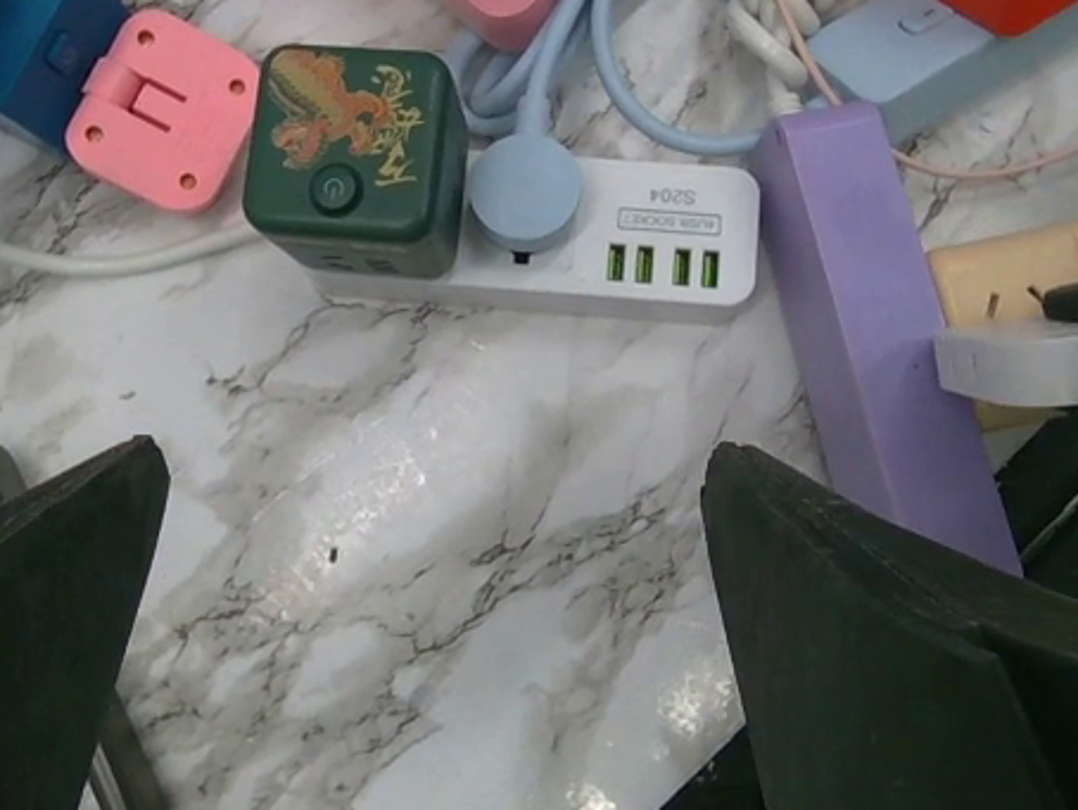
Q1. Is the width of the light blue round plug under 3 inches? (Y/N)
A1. Y

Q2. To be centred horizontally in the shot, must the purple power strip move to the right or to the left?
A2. Left

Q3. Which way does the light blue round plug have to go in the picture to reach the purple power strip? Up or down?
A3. Down

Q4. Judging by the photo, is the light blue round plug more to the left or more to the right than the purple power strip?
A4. Left

